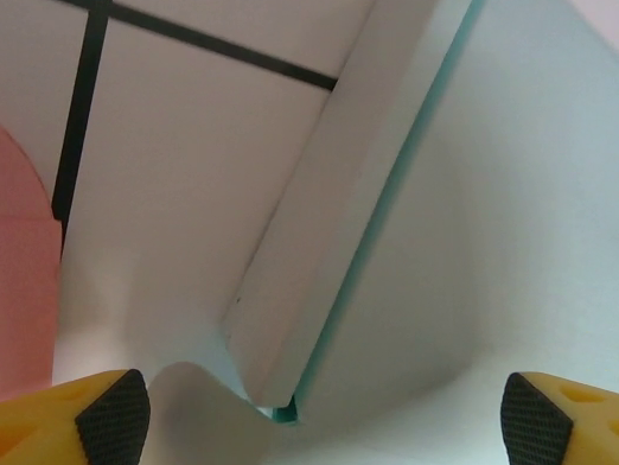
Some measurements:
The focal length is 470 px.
**Question:** How far from the camera would you say the spot at pixel (336, 34) is? Answer in centimeters. Roughly is fine.
**Answer:** 12

**Question:** camera to the box at pixel (510, 231) distance pls
Answer in centimeters. Roughly is fine.
**Answer:** 10

**Question:** How far does the spot at pixel (1, 306) lie from the point of view of this shot? Answer in centimeters. Roughly is fine.
**Answer:** 10

**Question:** Is the spot at pixel (453, 368) nearer than 20 cm to the camera or not? Reply YES or NO.
**Answer:** YES

**Question:** Judging from the image, how far is the spot at pixel (108, 285) from the box at pixel (510, 231)? Answer in centimeters. Roughly is fine.
**Answer:** 9

**Question:** Camera distance of the spot at pixel (514, 104)? Answer in centimeters. Roughly is fine.
**Answer:** 9

**Question:** Give an estimate of the distance between the spot at pixel (464, 203) and the spot at pixel (514, 104). Answer in centimeters. Roughly is fine.
**Answer:** 2

**Question:** Depth reading at the spot at pixel (464, 203)? Answer in centimeters. Roughly is fine.
**Answer:** 9

